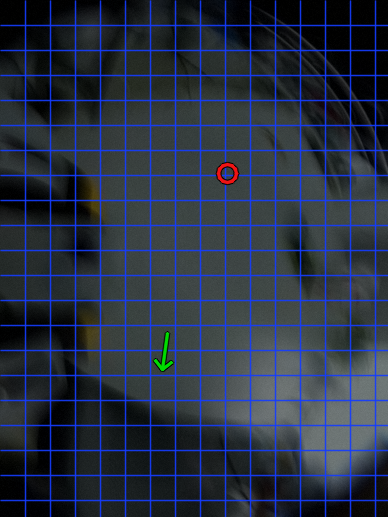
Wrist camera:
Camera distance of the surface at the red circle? 19.1 centimetres.
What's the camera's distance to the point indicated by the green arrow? 14.9 centimetres.
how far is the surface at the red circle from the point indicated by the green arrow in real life 24.0 centimetres.
